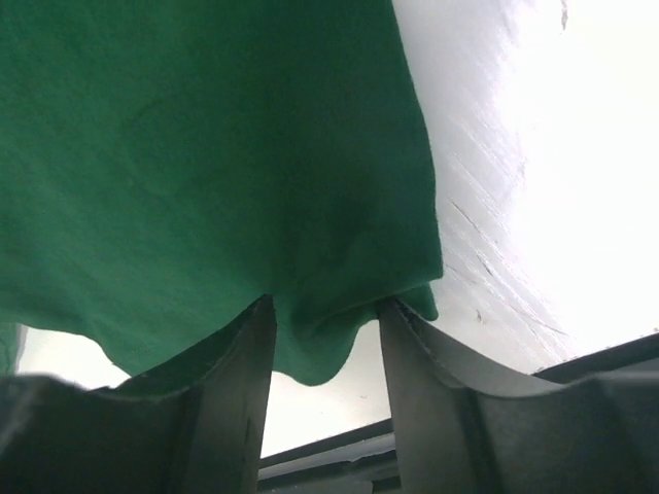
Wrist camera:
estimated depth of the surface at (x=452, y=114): 10.3 cm
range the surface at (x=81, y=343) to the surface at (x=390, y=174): 19.9 cm
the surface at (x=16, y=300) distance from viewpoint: 17.1 cm
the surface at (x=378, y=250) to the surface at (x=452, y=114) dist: 4.5 cm
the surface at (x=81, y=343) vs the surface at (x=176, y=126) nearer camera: The surface at (x=176, y=126)
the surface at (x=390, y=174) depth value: 11.3 cm
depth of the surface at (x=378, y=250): 12.6 cm
